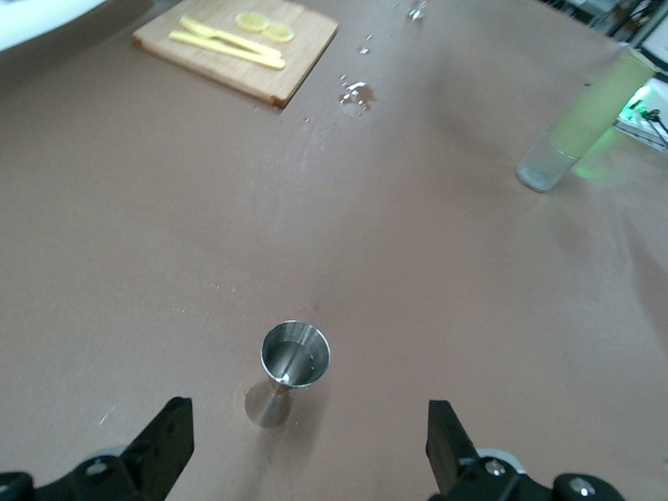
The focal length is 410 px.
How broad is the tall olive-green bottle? about 64 mm
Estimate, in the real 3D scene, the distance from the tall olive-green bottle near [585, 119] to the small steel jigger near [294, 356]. about 574 mm
